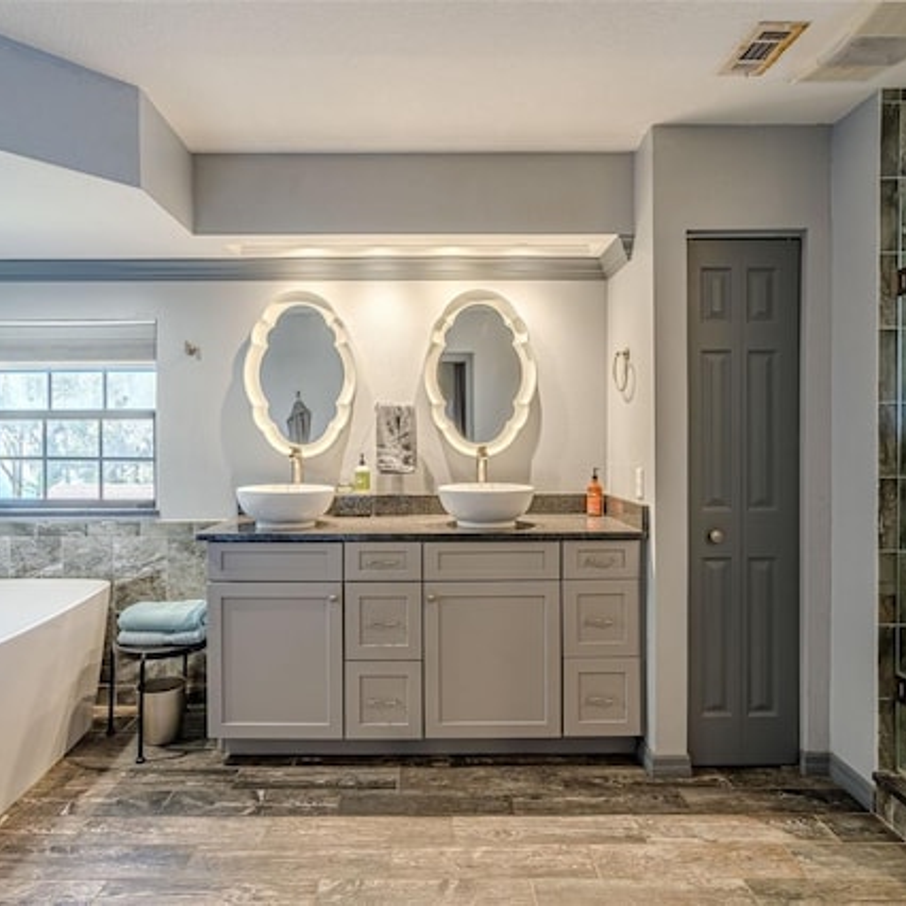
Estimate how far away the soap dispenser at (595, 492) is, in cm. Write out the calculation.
Endpoints: (595, 468), (595, 517)
True size ≈ 24.8 cm
Apparent size = 517 − 468 = 49 px
Focal length ≈ 660 px
Distance from the camera = focal length × true size ÷ apparent size = 660 × 24.8 ÷ 49 = 334.0 cm
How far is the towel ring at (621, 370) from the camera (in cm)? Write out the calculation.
Endpoints: (621, 349), (621, 392)
True size ≈ 20.9 cm
Apparent size = 392 − 349 = 43 px
Distance from the camera = focal length × true size ÷ apparent size = 660 × 20.9 ÷ 43 = 320.8 cm
